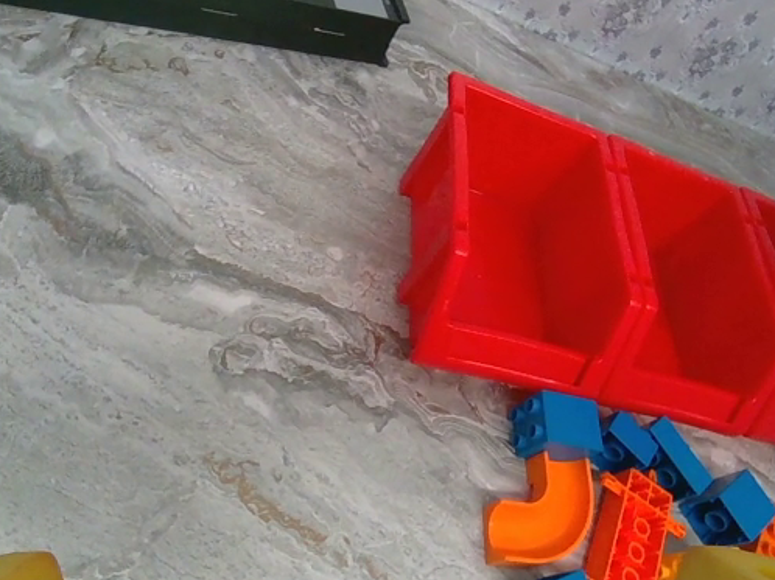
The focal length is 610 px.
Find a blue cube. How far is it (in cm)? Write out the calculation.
Pixel: (729, 517)
Edges: (697, 535), (762, 490)
Size in the image = sqrt((762 - 697)^2 + (535 - 490)^2) = 79 px
True size ≈ 4.8 cm
Distance = focal length * true size / size in the image = 610 * 4.8 / 79 = 37.1 cm
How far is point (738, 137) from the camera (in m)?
0.66
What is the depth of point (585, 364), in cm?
35.4
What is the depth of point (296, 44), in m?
0.45
